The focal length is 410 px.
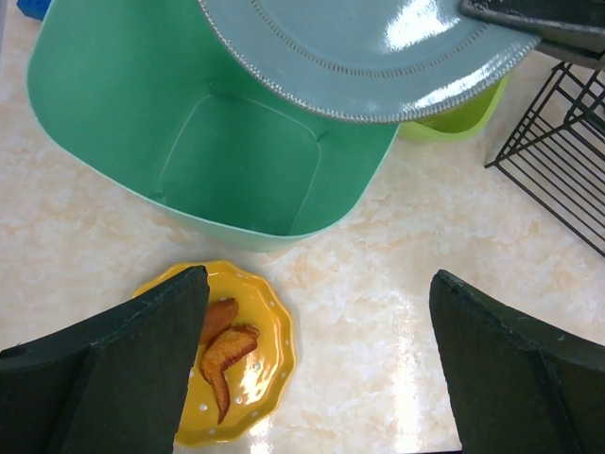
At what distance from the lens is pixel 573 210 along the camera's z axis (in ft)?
1.811

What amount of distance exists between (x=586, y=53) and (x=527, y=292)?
387 mm

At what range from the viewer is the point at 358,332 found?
0.490 metres

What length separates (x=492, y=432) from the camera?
94 millimetres

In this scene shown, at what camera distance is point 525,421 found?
0.256ft

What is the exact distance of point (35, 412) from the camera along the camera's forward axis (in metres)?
0.062

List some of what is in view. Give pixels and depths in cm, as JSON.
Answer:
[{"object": "bin", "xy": [219, 151], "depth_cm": 50.0}]

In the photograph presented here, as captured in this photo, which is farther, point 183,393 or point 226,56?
point 226,56

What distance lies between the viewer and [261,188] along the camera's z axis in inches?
19.65

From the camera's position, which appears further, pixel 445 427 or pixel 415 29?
pixel 445 427

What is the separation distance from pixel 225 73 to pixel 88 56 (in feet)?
0.727

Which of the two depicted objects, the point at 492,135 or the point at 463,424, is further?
the point at 492,135

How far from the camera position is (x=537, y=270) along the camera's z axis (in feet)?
1.750

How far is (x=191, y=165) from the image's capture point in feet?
1.617

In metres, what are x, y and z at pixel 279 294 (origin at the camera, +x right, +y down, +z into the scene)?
(-0.027, 0.080, 0.484)

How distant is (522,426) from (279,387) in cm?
40.2

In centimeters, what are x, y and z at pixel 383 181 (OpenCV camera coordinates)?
(10.4, -5.9, 52.3)

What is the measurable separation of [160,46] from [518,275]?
1.633 ft
